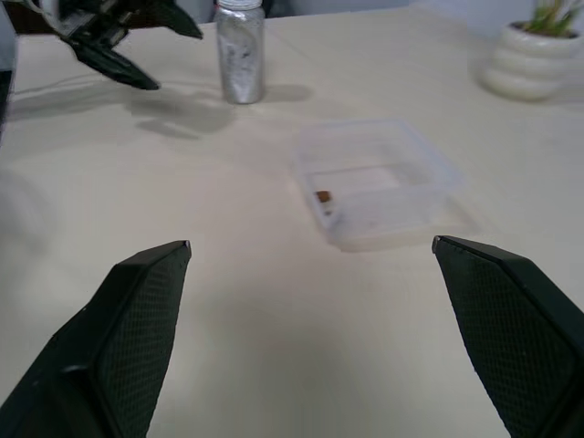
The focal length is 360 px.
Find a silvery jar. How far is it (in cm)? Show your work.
Position in the image: (239, 55)
Opposite edges: (218, 52), (264, 52)
Size in the image = 264 - 218 = 46 px
True size ≈ 5.3 cm
Depth = focal length · true size / size in the image = 360 · 5.3 / 46 = 41.5 cm
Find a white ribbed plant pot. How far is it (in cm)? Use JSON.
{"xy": [528, 67], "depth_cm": 48.1}
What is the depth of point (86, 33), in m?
0.334
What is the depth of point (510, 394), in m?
0.069
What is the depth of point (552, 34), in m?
0.493
